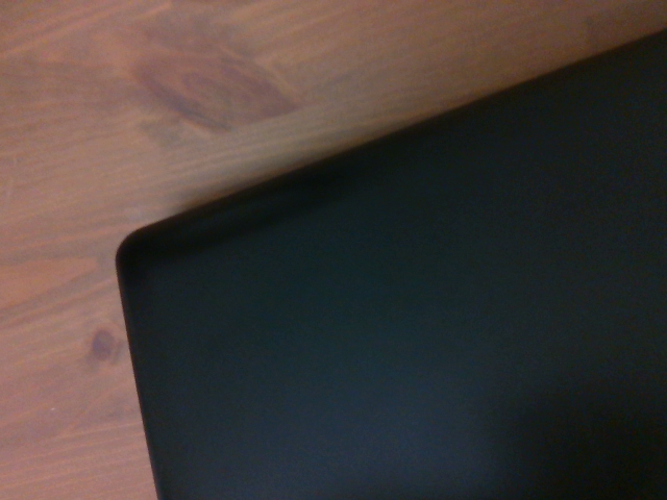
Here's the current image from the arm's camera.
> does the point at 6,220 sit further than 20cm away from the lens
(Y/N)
Y
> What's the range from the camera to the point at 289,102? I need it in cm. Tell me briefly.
The point at 289,102 appears at a camera distance of 22.6cm.
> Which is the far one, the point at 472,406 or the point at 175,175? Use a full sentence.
Of the point at 472,406 and the point at 175,175, the camera is farther from the point at 175,175.
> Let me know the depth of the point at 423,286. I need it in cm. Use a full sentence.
The distance from the camera to the point at 423,286 is 19.3cm.
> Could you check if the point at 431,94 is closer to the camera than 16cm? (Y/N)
N
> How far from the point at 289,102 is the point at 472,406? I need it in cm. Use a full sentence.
Measured in 3D, the distance from the point at 472,406 to the point at 289,102 is 12.0cm.
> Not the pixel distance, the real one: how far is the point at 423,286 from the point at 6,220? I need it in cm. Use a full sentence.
Going straight from the point at 423,286 to the point at 6,220 covers 16.0cm.
